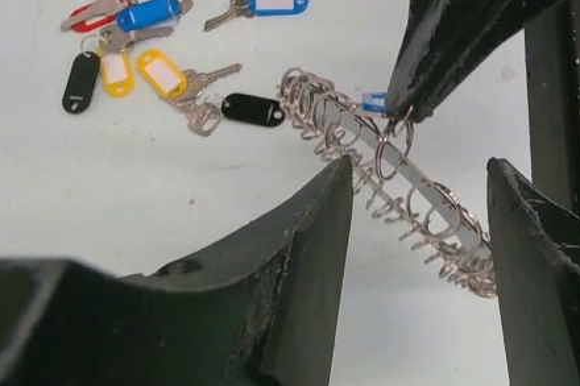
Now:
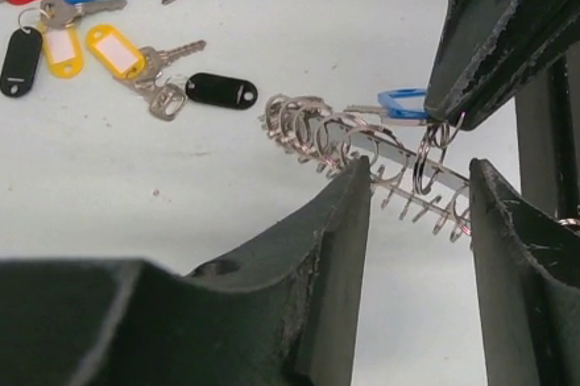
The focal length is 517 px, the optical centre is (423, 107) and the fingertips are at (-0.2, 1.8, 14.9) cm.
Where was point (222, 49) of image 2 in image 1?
[255, 71]
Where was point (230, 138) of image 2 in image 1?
[259, 153]
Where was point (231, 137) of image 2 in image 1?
[260, 152]
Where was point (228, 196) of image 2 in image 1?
[256, 207]
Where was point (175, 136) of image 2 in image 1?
[211, 150]
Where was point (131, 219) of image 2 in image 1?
[168, 225]
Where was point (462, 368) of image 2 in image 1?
[471, 380]
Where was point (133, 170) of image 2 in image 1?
[173, 181]
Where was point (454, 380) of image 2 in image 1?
out of view
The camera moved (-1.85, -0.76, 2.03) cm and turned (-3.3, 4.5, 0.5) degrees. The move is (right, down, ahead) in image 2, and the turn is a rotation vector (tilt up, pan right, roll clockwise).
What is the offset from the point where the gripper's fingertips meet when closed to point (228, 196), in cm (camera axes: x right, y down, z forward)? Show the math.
Match in image 1: (256, 207)
Lens distortion: small
Corrected for the turn = (256, 207) rotated by (3.3, -4.5, -0.5) degrees = (213, 180)
Disparity in y = 180 - 196 = -16 px
Pixels from centre = 180 - 107 = 73 px
Depth = (focal length · move down - pixels from centre · move ahead) / disparity = (517 · (-0.76) - 73 · 2.03) / (-16) = (-392.92 - 148.19) / (-16) = -541.11 / (-16) = 33.8 cm
Right of the camera = (x - centre x) · depth / focal length = (228 - 423) · 33.8 / 517 = -12.7 cm
Down from the camera = (y - centre y) · depth / focal length = (196 - 107) · 33.8 / 517 = 5.8 cm
Offset = (right, down, depth) - fingertips = (-12.7, 5.8, 33.8) - (-0.2, 1.8, 14.9) = (-12.5, 4.0, 18.9) cm
Between the fingers? no
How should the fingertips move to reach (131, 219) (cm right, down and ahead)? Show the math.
Match in image 1: (168, 225)
Lens distortion: small
Corrected for the turn = (168, 225) rotated by (3.3, -4.5, -0.5) degrees = (120, 201)
Disparity in y = 201 - 219 = -18 px
Pixels from centre = 201 - 107 = 94 px
Depth = (focal length · move down - pixels from centre · move ahead) / disparity = (517 · (-0.76) - 94 · 2.03) / (-18) = (-392.92 - 190.82) / (-18) = -583.74 / (-18) = 32.4 cm
Right of the camera ≈ -18.6 cm
Down from the camera ≈ 7.1 cm
Offset = (right, down, depth) - fingertips = (-18.6, 7.1, 32.4) - (-0.2, 1.8, 14.9) = (-18.4, 5.3, 17.5) cm
Between the fingers? no
